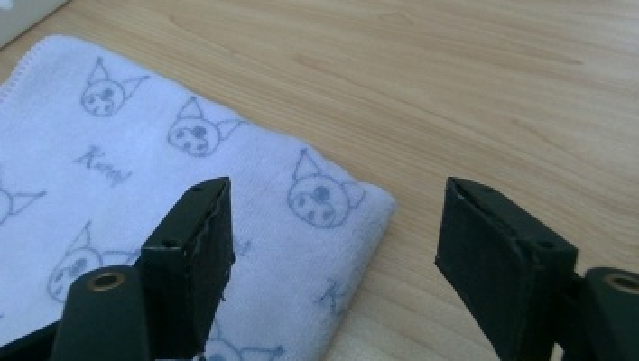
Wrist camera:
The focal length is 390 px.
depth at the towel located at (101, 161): 5.6 in
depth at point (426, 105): 7.7 in
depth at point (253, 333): 4.3 in
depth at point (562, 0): 9.6 in
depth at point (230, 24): 9.3 in
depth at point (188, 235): 2.7 in
